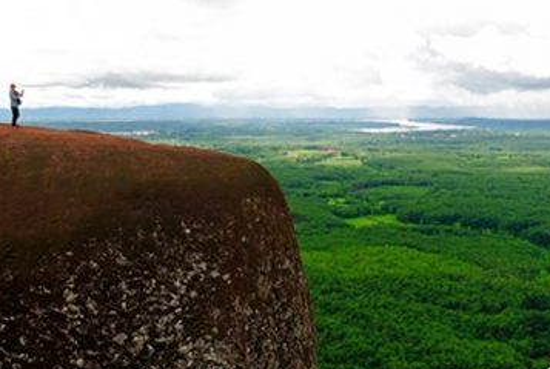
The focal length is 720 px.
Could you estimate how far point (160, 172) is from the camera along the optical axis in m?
15.2

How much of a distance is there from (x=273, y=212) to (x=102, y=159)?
4104 mm

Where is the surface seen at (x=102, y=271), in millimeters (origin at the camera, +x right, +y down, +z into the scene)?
(-3215, 1611, 12991)

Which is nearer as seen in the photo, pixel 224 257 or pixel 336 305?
pixel 224 257

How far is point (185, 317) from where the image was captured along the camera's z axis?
520 inches

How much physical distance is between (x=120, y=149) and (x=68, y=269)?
3.87 m

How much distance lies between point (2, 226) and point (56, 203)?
1.17 m

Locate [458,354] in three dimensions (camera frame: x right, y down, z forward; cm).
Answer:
(1640, 1546, 6581)

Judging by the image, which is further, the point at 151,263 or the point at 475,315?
the point at 475,315

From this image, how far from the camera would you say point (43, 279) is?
12.6m

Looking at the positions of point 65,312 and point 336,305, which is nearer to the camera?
point 65,312

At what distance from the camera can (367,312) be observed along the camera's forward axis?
74.9 meters

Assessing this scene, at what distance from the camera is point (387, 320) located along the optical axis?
240 feet

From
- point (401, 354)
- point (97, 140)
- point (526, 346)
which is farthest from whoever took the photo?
point (526, 346)

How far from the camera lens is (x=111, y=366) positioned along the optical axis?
12327 mm

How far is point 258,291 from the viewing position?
14906 mm

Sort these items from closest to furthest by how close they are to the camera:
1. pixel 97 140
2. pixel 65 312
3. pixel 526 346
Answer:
pixel 65 312 → pixel 97 140 → pixel 526 346

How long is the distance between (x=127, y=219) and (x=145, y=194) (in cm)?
85

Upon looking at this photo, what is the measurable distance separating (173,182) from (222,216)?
1270 mm

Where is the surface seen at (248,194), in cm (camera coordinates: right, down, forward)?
(-61, 24, 1609)

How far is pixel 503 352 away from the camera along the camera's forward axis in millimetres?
69412

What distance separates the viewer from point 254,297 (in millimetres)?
14744

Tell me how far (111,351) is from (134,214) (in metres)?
2.88
